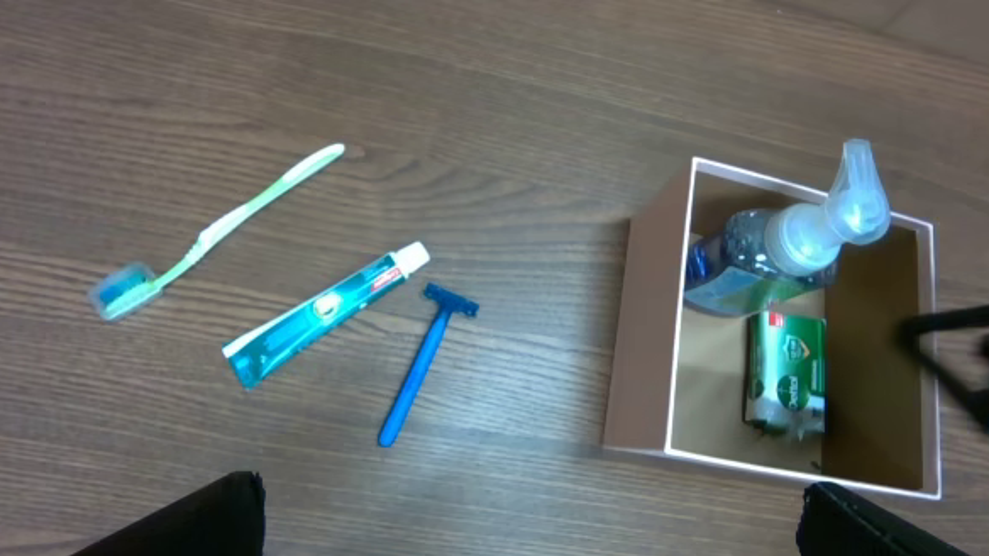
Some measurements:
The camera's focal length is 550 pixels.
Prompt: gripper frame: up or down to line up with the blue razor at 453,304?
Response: down

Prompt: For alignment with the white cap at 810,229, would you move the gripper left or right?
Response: right

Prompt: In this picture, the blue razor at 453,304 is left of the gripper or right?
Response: left

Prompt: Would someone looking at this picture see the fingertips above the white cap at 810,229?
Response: no

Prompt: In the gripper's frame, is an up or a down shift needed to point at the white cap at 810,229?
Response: down

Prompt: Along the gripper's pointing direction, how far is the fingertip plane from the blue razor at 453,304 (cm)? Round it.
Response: 28cm

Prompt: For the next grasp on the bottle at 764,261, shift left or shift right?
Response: right

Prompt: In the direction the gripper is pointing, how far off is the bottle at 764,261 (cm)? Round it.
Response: 25cm

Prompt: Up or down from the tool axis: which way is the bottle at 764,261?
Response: down

